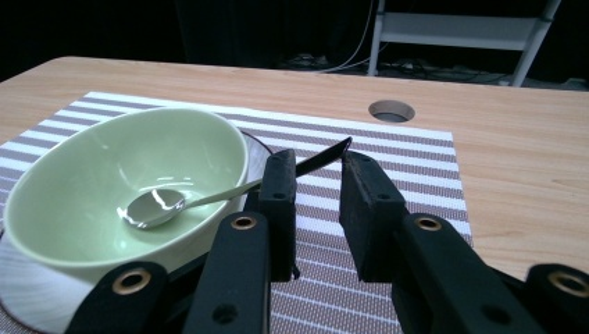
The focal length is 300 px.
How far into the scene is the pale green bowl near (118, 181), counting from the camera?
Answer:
209 millimeters
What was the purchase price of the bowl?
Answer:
The photo does not show how much the bowl cost, so its price cannot be determined.
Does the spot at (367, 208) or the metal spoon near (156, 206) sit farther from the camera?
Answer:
The metal spoon near (156, 206)
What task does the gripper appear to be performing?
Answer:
Grasping or releasing a spoon
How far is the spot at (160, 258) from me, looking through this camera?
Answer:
112 millimeters
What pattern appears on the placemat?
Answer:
Horizontal stripes
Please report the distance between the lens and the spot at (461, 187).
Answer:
245 millimeters
